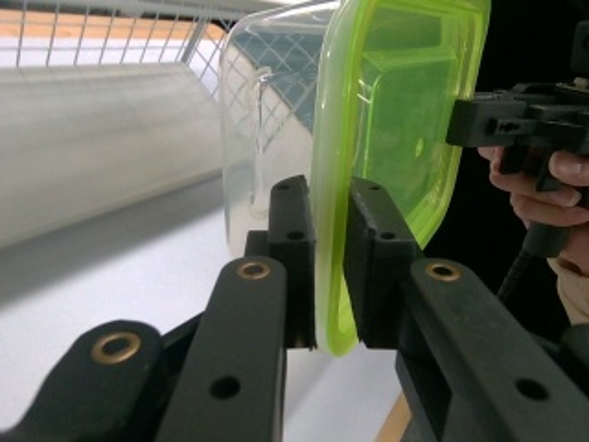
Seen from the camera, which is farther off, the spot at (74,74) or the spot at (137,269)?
The spot at (74,74).
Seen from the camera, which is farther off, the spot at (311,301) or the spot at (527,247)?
The spot at (527,247).
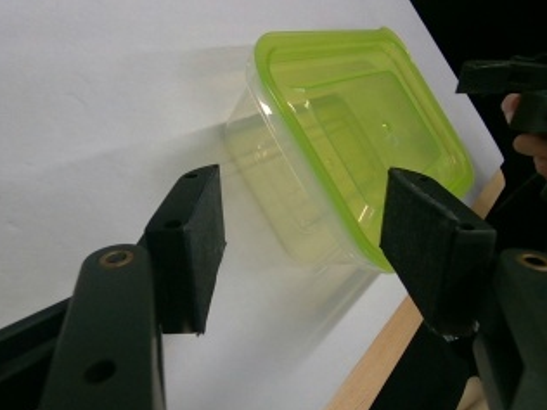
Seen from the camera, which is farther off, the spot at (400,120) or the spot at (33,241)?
The spot at (400,120).
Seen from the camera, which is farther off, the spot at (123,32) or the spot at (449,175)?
The spot at (449,175).
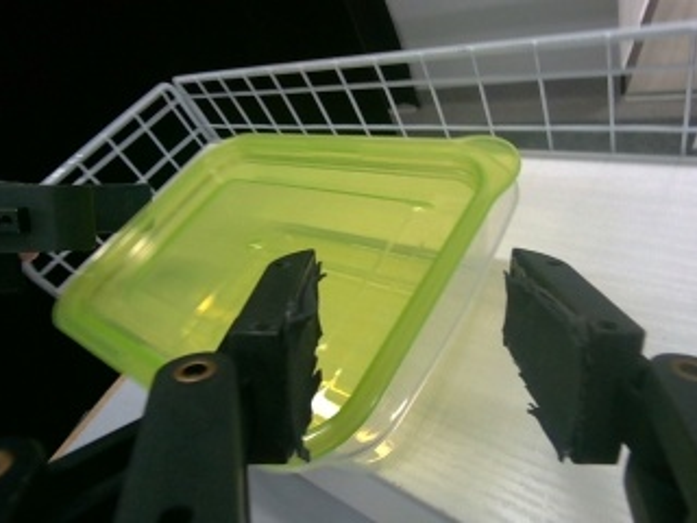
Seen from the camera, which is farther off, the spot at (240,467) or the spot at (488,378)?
The spot at (488,378).
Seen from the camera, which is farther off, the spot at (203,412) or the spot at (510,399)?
The spot at (510,399).
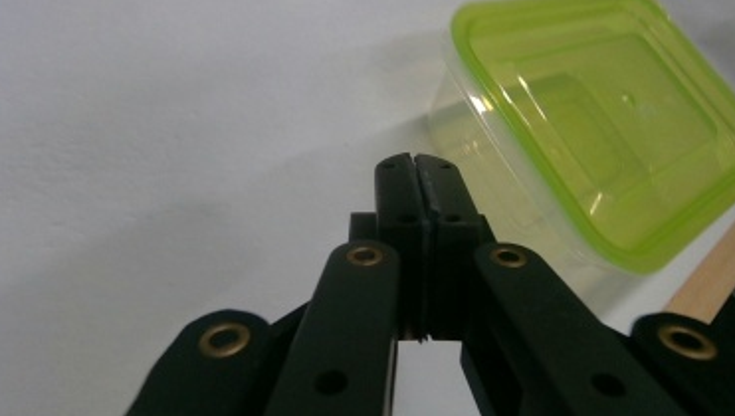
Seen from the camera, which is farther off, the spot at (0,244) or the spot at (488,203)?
The spot at (488,203).
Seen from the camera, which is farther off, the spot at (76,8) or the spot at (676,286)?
The spot at (676,286).
